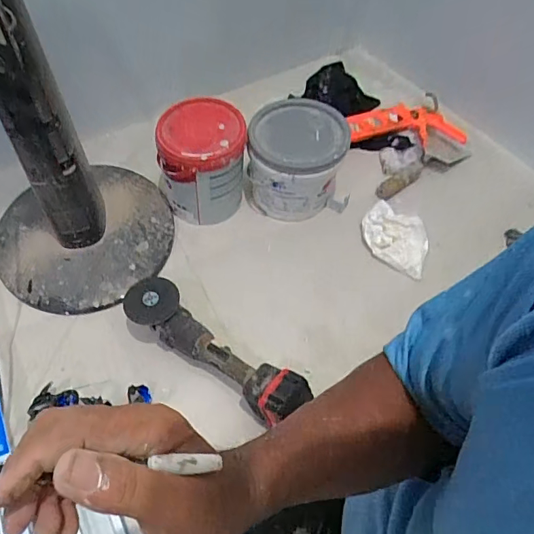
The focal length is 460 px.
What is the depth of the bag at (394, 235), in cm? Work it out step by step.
Edges: (361, 220), (427, 253)
Actual size ≈ 15.5 cm
Apparent size = √((427 − 361)² + (253 − 220)²) = 74 px
Distance = focal length × actual size / apparent size = 460 × 15.5 / 74 = 96.4 cm
